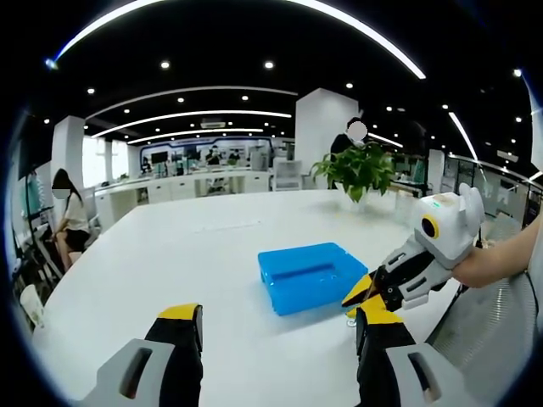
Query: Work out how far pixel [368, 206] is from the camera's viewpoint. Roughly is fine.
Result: 37 inches
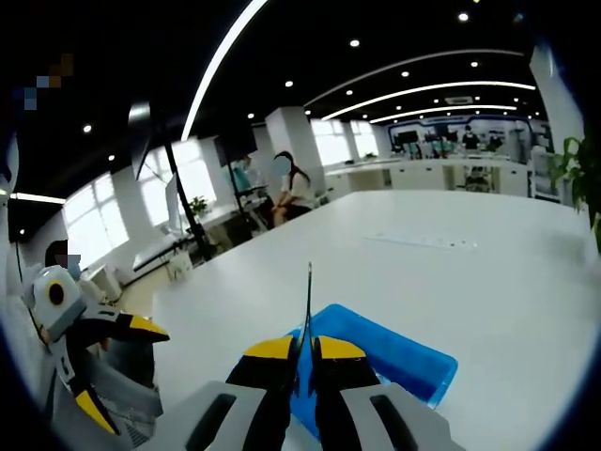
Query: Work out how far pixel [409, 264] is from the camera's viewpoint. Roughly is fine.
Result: 14 inches
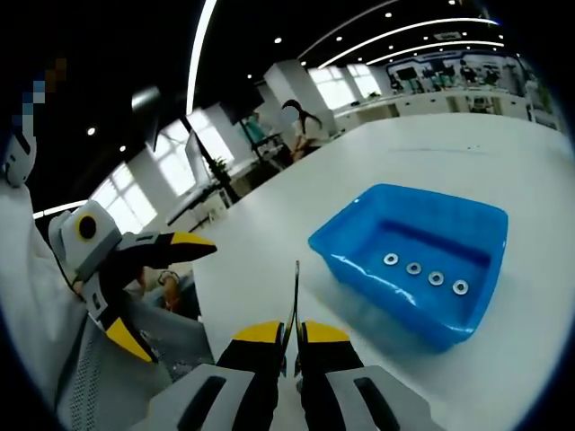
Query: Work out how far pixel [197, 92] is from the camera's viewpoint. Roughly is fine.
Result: 109 inches
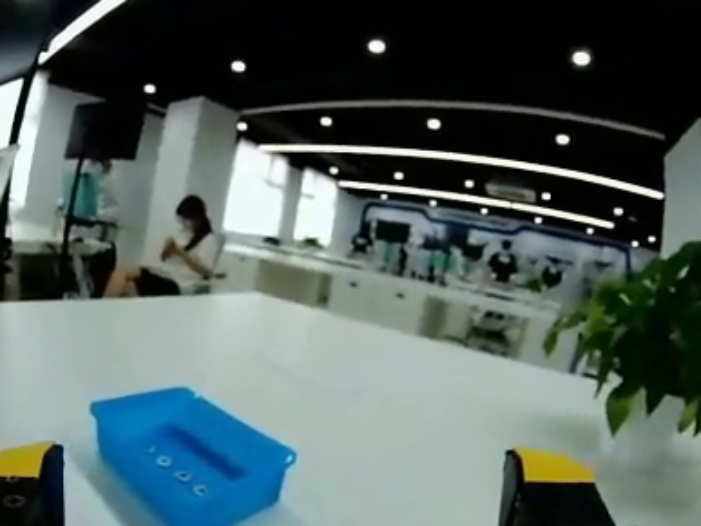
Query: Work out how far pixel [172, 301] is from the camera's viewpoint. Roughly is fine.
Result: 38 inches
